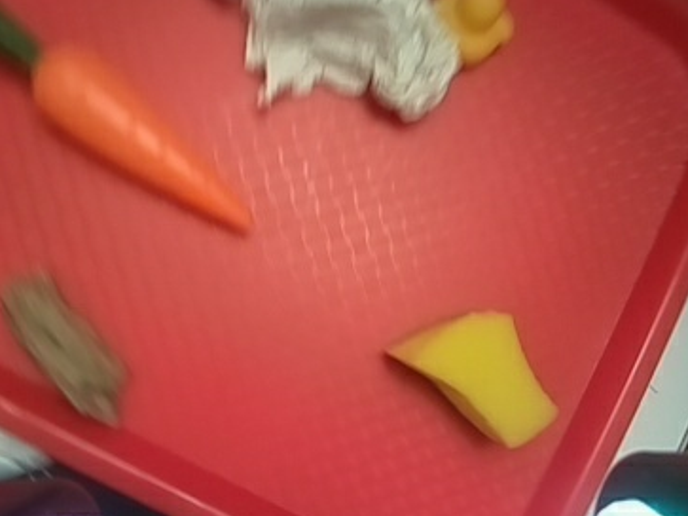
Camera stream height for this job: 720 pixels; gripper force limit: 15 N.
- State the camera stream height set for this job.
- The camera stream height is set to 720 pixels.
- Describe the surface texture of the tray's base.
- It has a raised, repeating grid-like texture that catches the light.
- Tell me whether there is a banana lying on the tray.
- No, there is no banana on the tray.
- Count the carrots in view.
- One carrot.
- I want the one farther from the camera, point (668, 137) or the sponge at (474, 376).
- point (668, 137)
